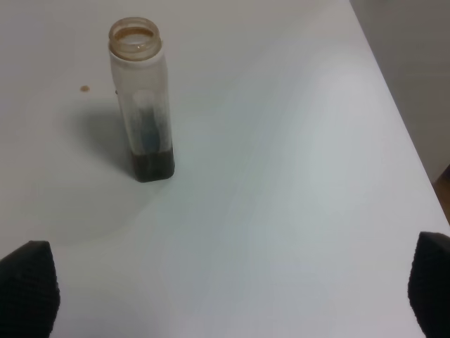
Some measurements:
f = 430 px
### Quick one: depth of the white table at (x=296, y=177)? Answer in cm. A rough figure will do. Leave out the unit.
43

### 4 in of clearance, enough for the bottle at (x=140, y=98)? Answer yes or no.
yes

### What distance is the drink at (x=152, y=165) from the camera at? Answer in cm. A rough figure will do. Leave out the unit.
39

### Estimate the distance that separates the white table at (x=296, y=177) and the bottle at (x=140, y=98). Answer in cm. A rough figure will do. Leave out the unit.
18

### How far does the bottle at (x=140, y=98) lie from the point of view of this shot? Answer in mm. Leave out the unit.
324

